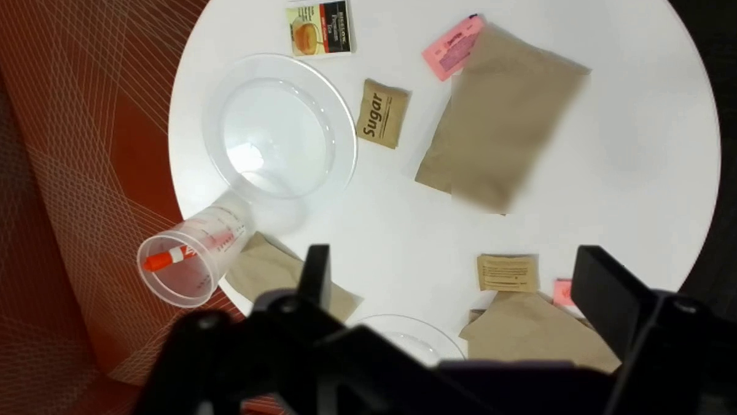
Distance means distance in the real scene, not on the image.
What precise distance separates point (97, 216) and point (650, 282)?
1018 mm

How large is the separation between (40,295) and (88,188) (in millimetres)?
294

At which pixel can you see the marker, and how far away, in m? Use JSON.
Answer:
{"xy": [178, 254], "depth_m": 0.514}

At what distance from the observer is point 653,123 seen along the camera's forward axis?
425mm

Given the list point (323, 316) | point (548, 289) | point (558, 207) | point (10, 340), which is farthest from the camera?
point (10, 340)

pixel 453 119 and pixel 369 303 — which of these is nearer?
pixel 453 119

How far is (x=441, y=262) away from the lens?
21.24 inches

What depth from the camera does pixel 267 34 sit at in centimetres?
46.3

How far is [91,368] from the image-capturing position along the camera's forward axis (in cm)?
120.1

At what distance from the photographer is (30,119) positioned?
2.937 ft

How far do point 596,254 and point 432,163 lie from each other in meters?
0.34

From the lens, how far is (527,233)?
50.0 cm

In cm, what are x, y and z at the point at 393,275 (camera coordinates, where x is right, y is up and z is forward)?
(3.1, -8.5, 56.3)

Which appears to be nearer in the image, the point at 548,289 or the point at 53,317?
the point at 548,289

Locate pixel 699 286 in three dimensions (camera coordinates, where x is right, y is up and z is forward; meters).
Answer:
(0.822, -0.196, 1.127)

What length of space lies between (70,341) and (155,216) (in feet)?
1.52

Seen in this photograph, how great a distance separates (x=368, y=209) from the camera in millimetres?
529

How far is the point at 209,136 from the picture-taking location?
529mm
